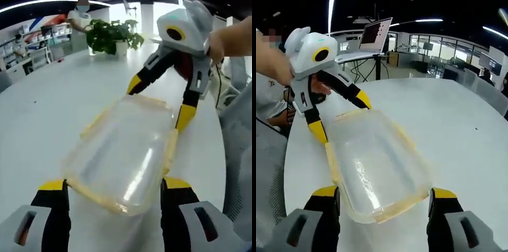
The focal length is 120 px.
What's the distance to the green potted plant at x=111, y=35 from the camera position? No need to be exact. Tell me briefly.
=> It's about 52 centimetres away.
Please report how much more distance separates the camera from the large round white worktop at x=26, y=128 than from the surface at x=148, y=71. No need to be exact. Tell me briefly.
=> That's about 5 centimetres.
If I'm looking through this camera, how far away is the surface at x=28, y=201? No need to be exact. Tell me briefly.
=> The surface at x=28, y=201 sits about 12 centimetres away.
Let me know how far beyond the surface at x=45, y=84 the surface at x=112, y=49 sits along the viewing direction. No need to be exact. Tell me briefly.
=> The surface at x=112, y=49 sits 16 centimetres further back.
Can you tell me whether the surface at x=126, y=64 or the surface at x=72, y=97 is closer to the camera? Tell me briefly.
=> It looks like the surface at x=72, y=97 is nearer.
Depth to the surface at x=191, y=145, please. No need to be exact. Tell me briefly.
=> Approximately 22 centimetres.
